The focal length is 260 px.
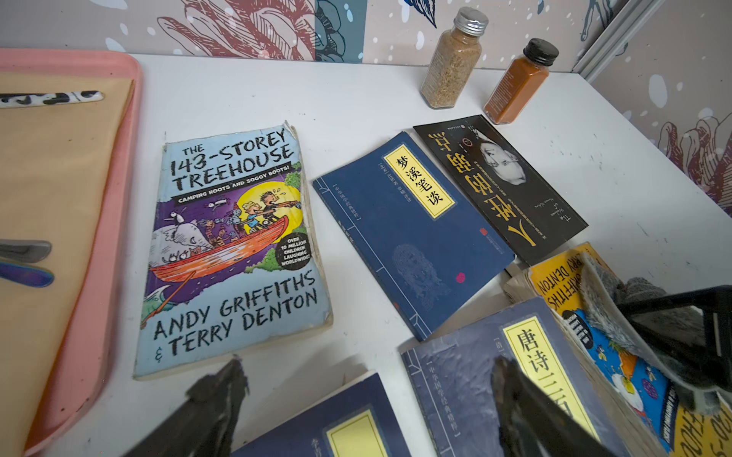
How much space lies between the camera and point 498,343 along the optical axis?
0.681 feet

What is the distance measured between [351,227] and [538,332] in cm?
18.4

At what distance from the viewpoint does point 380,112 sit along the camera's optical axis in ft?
1.29

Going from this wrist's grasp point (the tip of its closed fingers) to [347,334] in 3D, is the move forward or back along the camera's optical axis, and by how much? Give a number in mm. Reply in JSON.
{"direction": "forward", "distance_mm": 131}

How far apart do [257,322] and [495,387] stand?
0.531 ft

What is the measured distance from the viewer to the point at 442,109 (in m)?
0.42

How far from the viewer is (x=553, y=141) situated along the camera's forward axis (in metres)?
0.44

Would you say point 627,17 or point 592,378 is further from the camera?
point 627,17

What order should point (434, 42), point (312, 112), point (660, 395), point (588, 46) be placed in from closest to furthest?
point (660, 395), point (312, 112), point (434, 42), point (588, 46)

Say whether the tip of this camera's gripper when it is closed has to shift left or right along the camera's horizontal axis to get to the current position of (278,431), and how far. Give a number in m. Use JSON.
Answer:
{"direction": "left", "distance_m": 0.052}

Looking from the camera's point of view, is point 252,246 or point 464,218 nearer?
point 252,246

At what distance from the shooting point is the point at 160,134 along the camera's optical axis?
0.29 metres

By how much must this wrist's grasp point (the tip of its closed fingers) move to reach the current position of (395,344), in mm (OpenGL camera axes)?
(27, -49, -132)

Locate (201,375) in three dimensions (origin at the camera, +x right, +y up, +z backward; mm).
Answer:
(-120, -103, -187)

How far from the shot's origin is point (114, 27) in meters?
0.35

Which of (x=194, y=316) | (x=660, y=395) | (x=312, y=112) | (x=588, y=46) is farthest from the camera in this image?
(x=588, y=46)

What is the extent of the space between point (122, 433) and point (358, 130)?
35.3cm

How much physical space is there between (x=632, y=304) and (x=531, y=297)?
0.287ft

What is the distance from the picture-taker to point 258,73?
38.6cm

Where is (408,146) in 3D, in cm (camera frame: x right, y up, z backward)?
(5.6, 9.5, -32.8)

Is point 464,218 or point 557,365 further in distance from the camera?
point 464,218

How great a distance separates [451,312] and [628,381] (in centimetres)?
14.9

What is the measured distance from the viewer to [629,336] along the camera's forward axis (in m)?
0.22

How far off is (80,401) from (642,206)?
678 mm

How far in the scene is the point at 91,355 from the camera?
7.08 inches

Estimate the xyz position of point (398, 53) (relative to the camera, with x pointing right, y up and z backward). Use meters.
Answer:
(0.065, 0.306, -0.485)

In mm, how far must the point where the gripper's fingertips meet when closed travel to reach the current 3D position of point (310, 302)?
115
